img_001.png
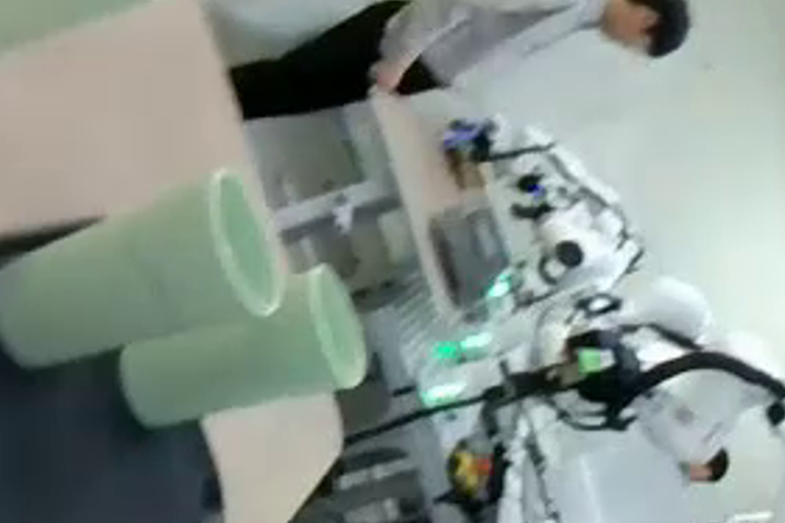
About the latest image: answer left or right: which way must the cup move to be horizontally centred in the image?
right
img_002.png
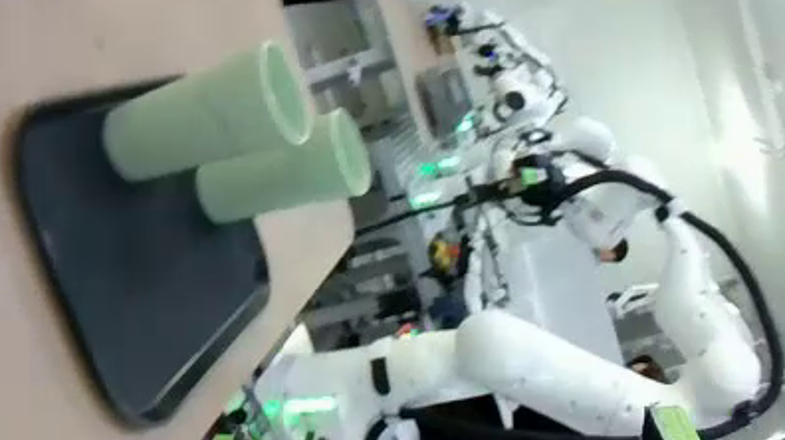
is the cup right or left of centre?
left
